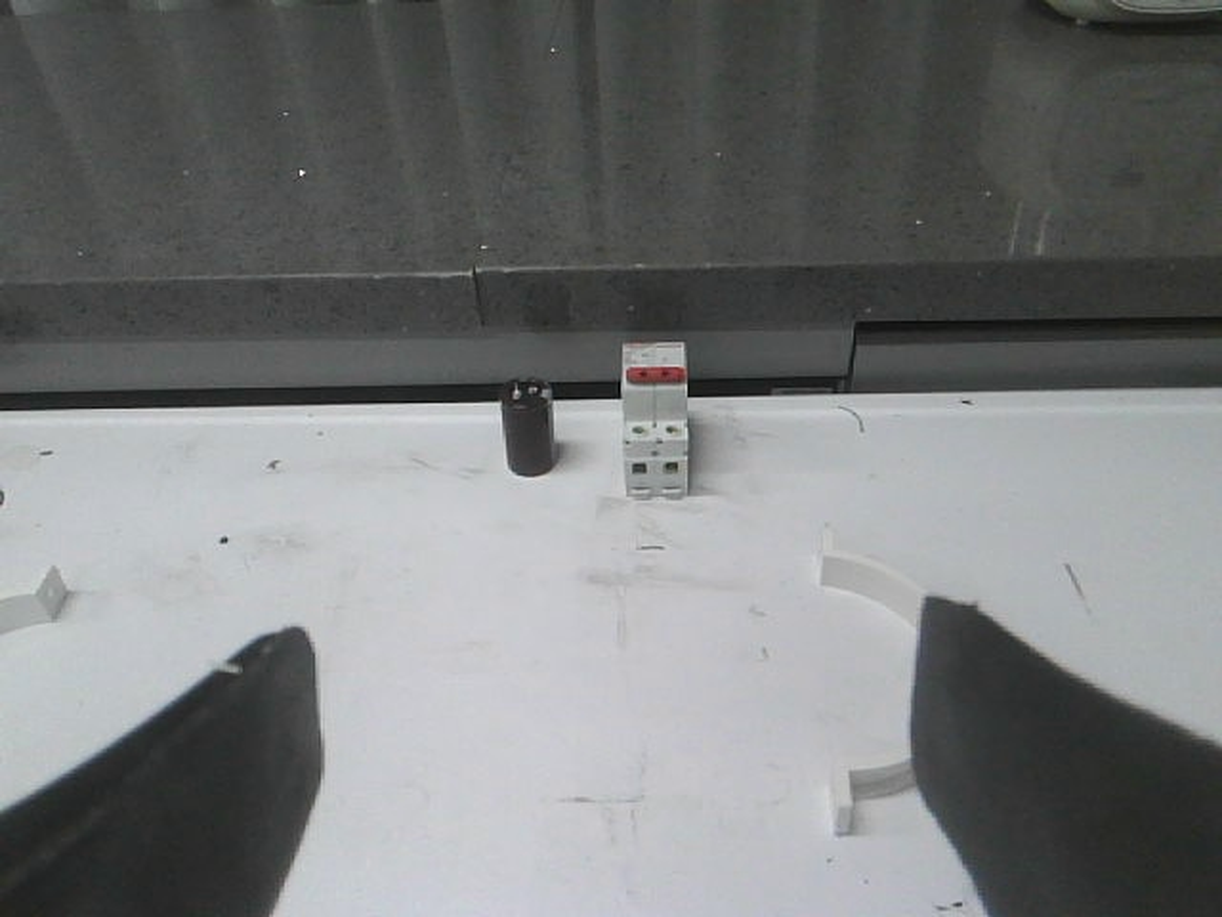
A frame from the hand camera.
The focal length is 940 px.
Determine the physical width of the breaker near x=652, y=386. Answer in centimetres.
4
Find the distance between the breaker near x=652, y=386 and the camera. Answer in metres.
0.50
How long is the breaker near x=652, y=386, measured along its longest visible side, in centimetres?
8
